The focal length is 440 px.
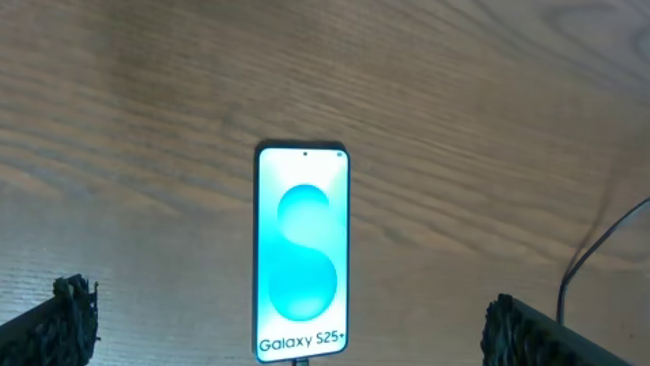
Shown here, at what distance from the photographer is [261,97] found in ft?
1.067

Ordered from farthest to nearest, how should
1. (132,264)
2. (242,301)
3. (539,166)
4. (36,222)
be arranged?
1. (539,166)
2. (242,301)
3. (132,264)
4. (36,222)

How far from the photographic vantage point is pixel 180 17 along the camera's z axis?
0.298 m

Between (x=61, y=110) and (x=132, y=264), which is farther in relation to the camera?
(x=132, y=264)

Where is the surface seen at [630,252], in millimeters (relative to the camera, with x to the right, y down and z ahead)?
(335, 76, 515)

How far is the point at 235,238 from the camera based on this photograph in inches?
12.53

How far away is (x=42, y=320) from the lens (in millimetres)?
83

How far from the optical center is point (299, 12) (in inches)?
13.30

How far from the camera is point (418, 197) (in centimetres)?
38.8

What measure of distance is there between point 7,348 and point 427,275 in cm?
35.5

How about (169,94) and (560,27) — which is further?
(560,27)

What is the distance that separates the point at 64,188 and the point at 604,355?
28.7 centimetres

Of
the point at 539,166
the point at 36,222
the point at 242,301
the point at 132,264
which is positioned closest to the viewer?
the point at 36,222

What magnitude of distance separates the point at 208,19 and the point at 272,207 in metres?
0.143

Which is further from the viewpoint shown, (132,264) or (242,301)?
(242,301)

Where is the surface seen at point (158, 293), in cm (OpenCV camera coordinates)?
(-11.4, 7.5, 29.5)

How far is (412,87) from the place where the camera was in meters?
0.385

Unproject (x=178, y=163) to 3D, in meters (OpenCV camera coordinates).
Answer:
(-0.102, -0.013, 0.300)

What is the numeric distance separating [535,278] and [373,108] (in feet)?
0.790

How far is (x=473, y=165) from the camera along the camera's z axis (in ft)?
1.364

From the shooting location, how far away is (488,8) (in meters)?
0.423

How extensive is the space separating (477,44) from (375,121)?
136mm

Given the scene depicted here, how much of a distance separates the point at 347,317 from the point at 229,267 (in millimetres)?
103
